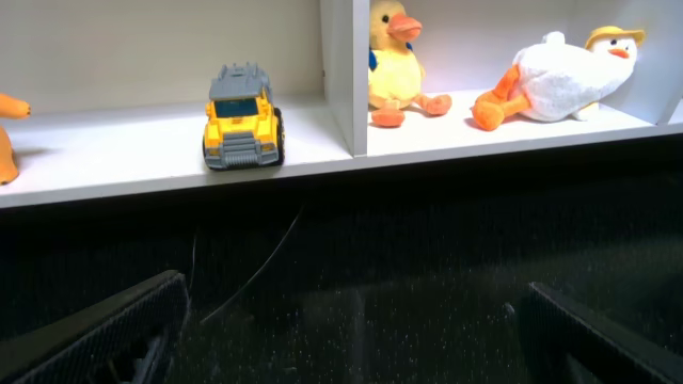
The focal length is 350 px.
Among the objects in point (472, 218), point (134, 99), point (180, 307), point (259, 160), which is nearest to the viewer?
point (180, 307)

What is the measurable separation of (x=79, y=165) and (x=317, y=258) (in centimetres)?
23.0

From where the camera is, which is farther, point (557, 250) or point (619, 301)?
point (557, 250)

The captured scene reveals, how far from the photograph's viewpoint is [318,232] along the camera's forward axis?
36.9 centimetres

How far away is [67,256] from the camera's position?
1.147ft

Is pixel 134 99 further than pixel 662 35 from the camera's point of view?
Yes

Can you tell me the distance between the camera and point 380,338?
0.261m

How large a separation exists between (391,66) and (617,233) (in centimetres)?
28.7

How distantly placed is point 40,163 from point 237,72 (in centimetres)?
20.1

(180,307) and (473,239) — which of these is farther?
(473,239)

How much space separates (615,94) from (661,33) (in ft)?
0.214

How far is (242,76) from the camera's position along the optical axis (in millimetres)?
286

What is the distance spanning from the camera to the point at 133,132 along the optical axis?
36.3cm

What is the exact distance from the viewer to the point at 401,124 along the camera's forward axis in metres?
0.355

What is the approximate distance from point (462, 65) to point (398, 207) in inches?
7.81

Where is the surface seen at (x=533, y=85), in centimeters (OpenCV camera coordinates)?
(19.2, -10.3, 33.1)

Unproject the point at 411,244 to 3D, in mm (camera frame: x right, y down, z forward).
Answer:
(78, 52, 347)

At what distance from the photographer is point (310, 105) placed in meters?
0.416

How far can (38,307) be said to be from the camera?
11.68 inches

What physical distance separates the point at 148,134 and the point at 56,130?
4.58 inches

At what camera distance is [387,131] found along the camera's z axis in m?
0.342

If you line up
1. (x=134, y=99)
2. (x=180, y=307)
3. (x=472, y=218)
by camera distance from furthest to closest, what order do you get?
(x=134, y=99)
(x=472, y=218)
(x=180, y=307)

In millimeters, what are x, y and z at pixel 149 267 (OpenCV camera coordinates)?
(-178, 72, 334)
